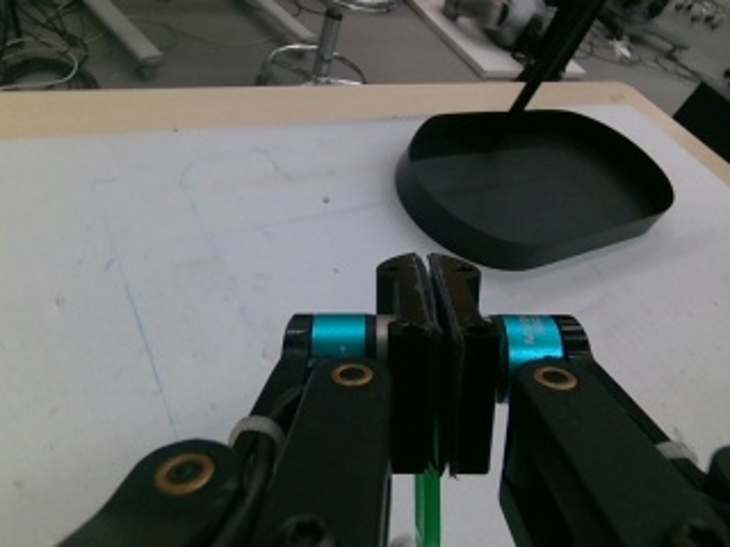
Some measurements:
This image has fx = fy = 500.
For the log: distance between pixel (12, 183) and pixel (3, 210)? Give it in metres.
A straight line from pixel (12, 183) to pixel (3, 210) would be 0.023 m long.
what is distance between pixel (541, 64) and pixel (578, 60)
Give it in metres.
The segment joining pixel (541, 64) and pixel (578, 60) has a length of 2.523 m.
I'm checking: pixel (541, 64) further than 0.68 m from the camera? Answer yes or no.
no
